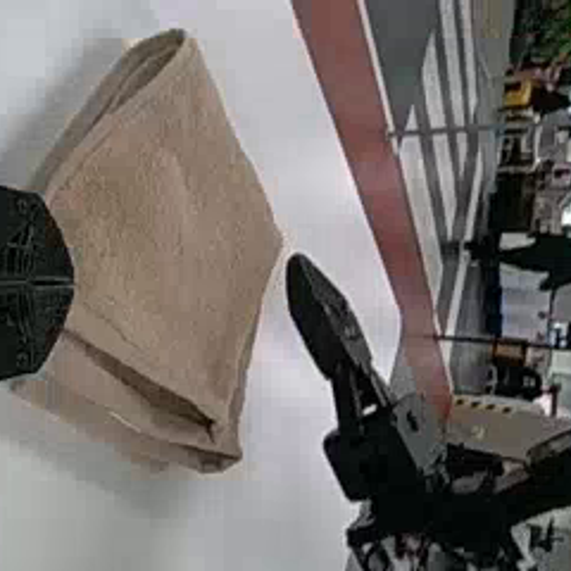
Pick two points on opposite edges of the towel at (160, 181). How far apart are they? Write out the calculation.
Actual span ≈ 24.8 cm
Edges: (135, 456), (174, 32)
Span in the image = √((174 − 135)² + (456 − 32)²) = 426 px
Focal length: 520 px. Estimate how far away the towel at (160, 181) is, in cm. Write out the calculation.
Depth = focal length × actual span / span in the image = 520 × 24.8 / 426 = 30.3 cm
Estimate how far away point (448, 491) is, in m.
0.357
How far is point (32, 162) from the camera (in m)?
0.251
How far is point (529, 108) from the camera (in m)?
7.563
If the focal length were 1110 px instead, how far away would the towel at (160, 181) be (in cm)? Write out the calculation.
Depth = focal length × actual span / span in the image = 1110 × 24.8 / 426 = 64.6 cm
